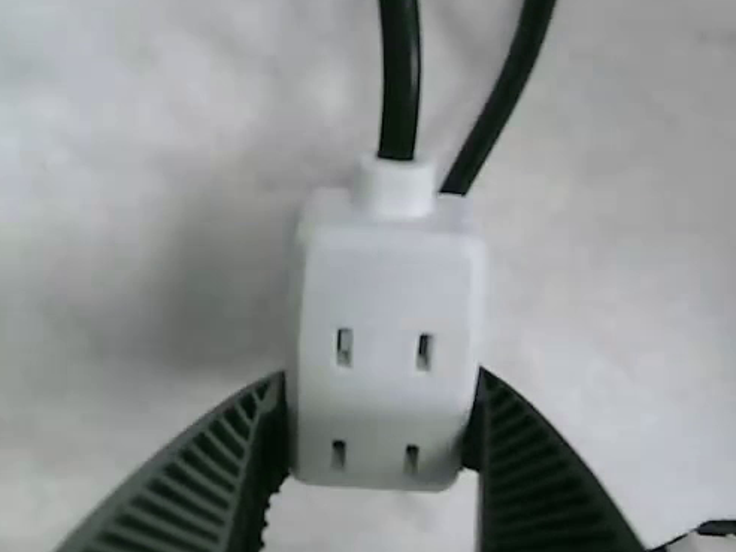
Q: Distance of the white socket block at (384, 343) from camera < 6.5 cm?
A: No.
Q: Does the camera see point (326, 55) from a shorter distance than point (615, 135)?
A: Yes.
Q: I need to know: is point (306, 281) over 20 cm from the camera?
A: No.
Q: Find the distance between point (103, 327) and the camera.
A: I'd estimate 12.0 cm.
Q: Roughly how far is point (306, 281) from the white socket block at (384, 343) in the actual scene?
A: Around 1.5 cm.
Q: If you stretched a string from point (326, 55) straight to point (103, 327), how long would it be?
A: Best guess: 6.3 cm.
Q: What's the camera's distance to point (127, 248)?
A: Depth: 10.9 cm.
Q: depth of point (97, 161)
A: Its depth is about 9.8 cm.
